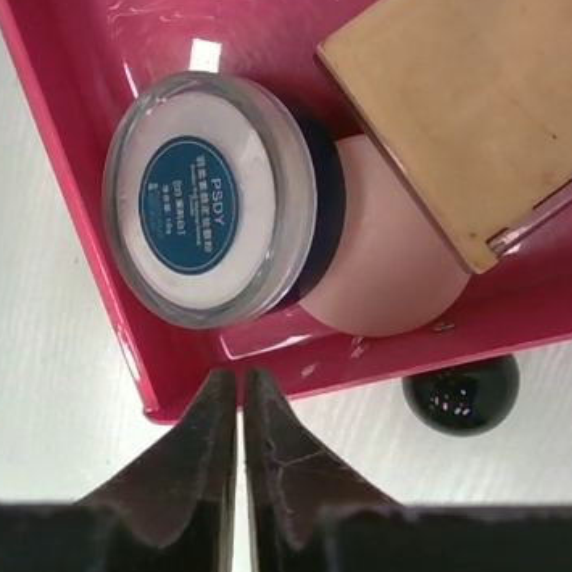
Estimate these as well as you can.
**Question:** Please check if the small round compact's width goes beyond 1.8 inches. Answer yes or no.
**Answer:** Yes

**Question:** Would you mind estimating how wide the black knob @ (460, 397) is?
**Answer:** Something like 1.0 inches.

